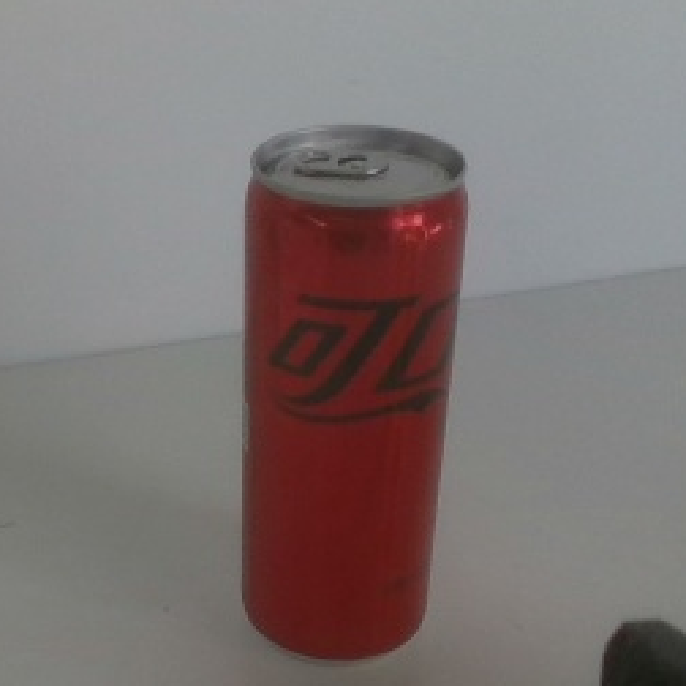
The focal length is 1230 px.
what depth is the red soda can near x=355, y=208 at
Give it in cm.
Maybe 28.4 cm.
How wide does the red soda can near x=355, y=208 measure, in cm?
My estimate is 5.2 cm.
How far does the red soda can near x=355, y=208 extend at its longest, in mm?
Estimated 153 mm.
